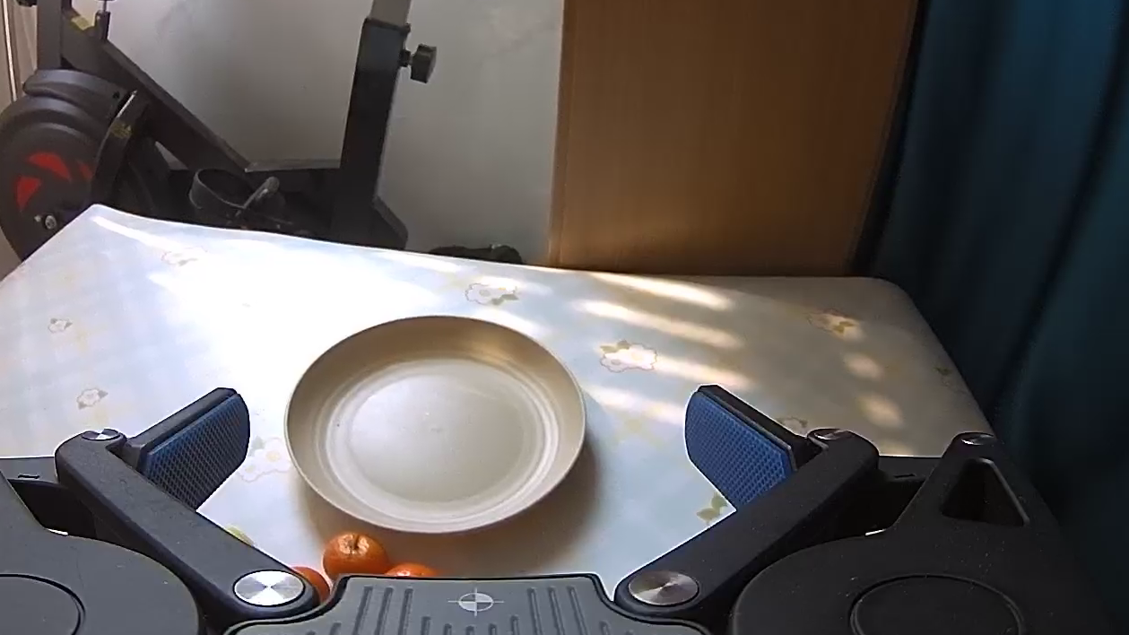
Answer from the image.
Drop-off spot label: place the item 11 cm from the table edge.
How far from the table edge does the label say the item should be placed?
11 cm
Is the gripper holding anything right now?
No, its jaws are open and it isn't holding anything.
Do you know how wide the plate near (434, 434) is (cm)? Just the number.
19.6
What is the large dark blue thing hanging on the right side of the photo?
It looks like a curtain.
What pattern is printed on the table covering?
Small flowers with leaves
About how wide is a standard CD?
About 12 cm
